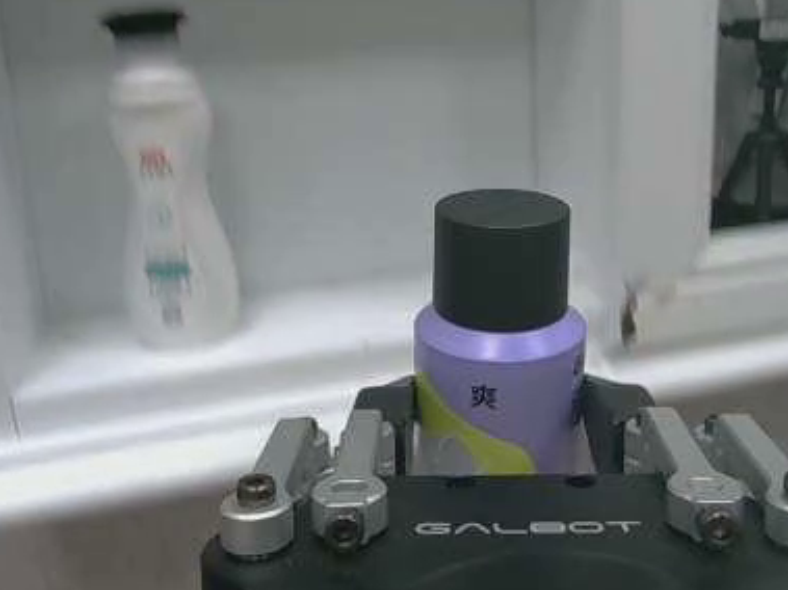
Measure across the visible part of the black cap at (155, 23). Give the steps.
Real size ≈ 3.2 cm
Opposite edges: (107, 27), (182, 22)
Size in pixels = √((182 - 107)² + (27 - 22)²) = 75 px
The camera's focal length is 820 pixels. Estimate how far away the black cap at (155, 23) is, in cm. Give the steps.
Depth = focal length · real size / size in pixels = 820 · 3.2 / 75 = 35.0 cm
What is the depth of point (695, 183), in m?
0.38
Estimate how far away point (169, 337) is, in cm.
35.2
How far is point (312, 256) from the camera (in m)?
0.44
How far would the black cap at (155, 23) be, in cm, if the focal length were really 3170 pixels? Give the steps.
Depth = focal length · real size / size in pixels = 3170 · 3.2 / 75 = 135.3 cm
